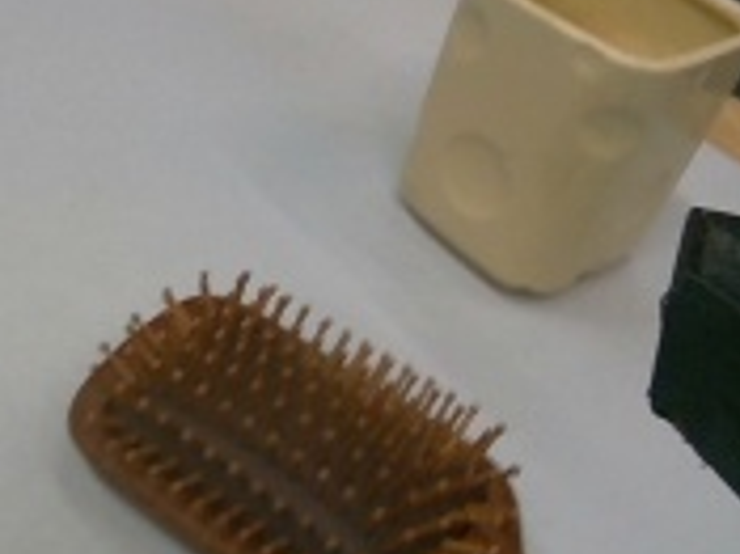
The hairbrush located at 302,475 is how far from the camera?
10.2 inches
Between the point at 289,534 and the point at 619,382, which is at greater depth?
the point at 619,382
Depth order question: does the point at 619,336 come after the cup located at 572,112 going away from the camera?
yep
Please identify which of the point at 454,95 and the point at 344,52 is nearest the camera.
the point at 454,95
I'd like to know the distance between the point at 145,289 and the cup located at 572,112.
6.2 inches
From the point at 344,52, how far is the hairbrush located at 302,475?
10.9 inches
